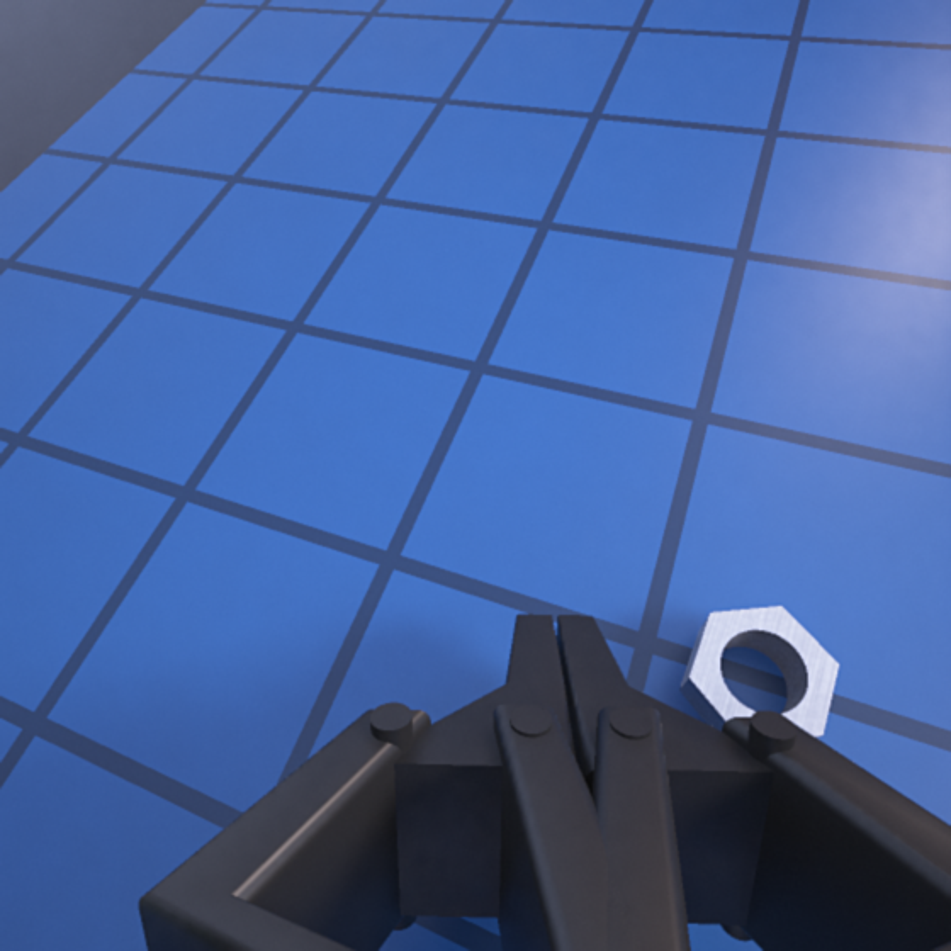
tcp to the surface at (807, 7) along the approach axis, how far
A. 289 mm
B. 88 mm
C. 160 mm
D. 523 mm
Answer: C
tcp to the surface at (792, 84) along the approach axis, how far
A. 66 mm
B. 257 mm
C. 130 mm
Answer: C
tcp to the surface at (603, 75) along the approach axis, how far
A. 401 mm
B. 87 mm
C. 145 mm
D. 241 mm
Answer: C
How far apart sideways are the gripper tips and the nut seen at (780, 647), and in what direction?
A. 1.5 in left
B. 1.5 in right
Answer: B
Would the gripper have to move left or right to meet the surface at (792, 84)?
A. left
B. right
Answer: B
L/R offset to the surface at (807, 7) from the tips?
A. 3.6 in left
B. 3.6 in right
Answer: B
